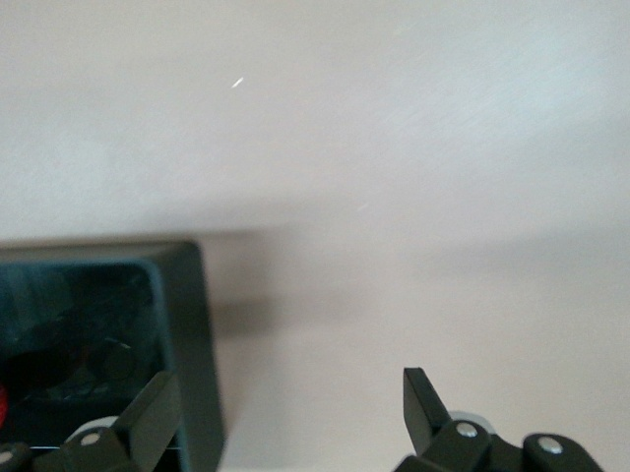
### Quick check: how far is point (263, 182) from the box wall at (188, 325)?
~133 millimetres

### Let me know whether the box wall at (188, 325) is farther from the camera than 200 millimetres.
yes

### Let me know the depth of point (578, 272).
~323 millimetres

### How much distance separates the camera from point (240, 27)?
~307 millimetres

